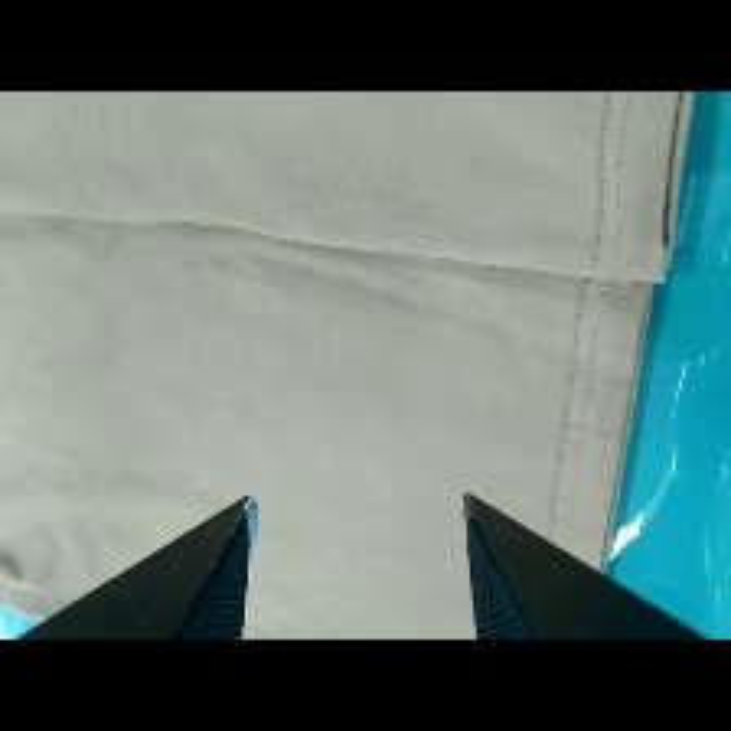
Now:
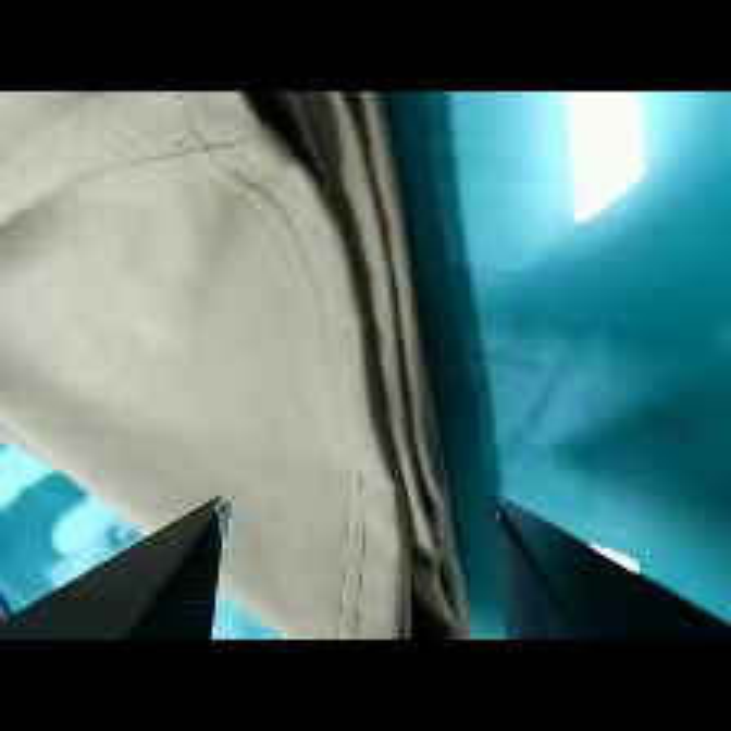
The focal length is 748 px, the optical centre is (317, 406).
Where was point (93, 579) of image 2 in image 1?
on the gripper
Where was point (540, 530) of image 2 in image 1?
on the gripper
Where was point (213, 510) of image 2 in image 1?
on the gripper
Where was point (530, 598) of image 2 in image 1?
on the gripper
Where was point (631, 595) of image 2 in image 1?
on the gripper
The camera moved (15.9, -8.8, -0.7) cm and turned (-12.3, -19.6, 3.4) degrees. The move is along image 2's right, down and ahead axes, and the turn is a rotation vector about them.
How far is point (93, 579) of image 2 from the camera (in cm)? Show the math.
In image 1: it moves with the camera, so can't triangulate
Depth ≈ 12.5 cm
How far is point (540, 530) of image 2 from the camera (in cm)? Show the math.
In image 1: it moves with the camera, so can't triangulate
Depth ≈ 14.2 cm
